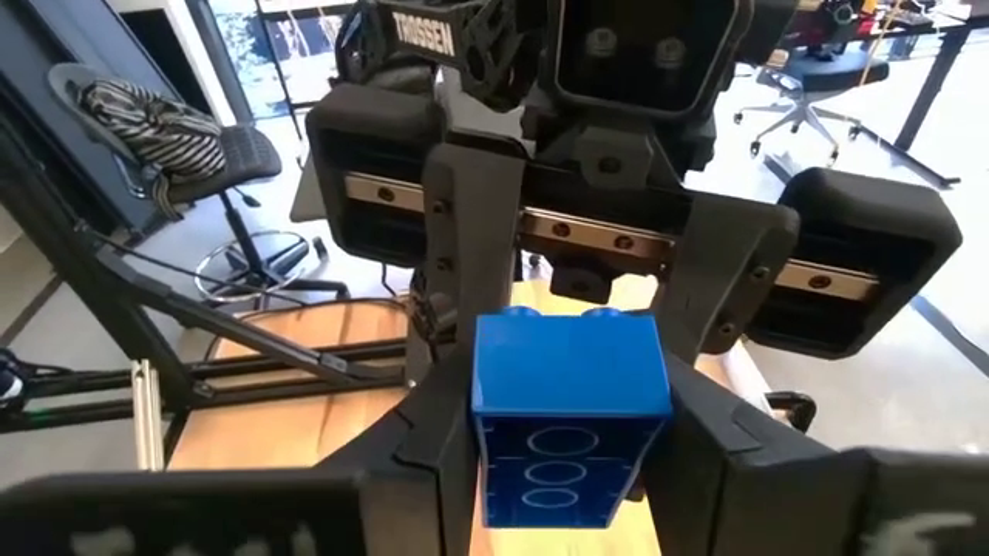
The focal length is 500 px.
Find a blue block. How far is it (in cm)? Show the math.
Location: (572, 408)
Edges: (475, 417), (668, 417)
Apparent size = 668 - 475 = 193 px
Actual size ≈ 3.0 cm
Depth = focal length × actual size / apparent size = 500 × 3.0 / 193 = 7.8 cm
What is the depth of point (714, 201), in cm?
13.6
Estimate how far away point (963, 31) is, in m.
2.35
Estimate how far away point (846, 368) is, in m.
1.74
